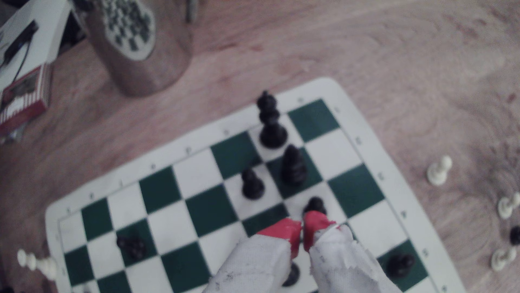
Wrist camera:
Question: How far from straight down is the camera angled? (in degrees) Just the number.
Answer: 30

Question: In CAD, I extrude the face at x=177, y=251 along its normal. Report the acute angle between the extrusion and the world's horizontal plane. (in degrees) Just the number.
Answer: 90

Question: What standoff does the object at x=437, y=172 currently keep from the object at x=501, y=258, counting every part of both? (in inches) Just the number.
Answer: 3

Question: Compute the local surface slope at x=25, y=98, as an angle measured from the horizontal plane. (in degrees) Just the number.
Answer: 4

